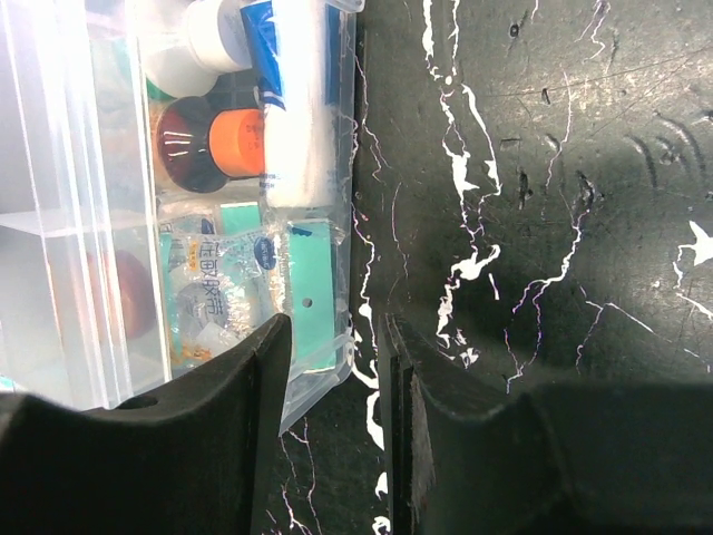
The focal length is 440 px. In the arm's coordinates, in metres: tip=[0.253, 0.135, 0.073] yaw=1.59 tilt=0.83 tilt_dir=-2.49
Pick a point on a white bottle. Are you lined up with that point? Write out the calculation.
White bottle: at (192, 41)
Spot straight below the gripper: (407, 282)
Gap right in the picture ≈ -0.081 m
Gap up in the picture ≈ 0.101 m
Picture right, in the arm's axes = (cos(yaw), sin(yaw)) = (cos(1.59), sin(1.59)) = (-0.019, 1.000)
Picture up, in the arm's axes = (-sin(yaw), cos(yaw)) = (-1.000, -0.019)
Move = gap right * picture right + gap up * picture up = -0.081 * (-0.019, 1.000) + 0.101 * (-1.000, -0.019) = (-0.099, -0.083) m
Target = tip + move = (0.253, 0.135) + (-0.099, -0.083) = (0.154, 0.052) m
Distance to move = sqrt((-0.099)^2 + (-0.083)^2) = 0.129 m
Lined up (within 0.02 m)? 0.129 >= 0.02, so no
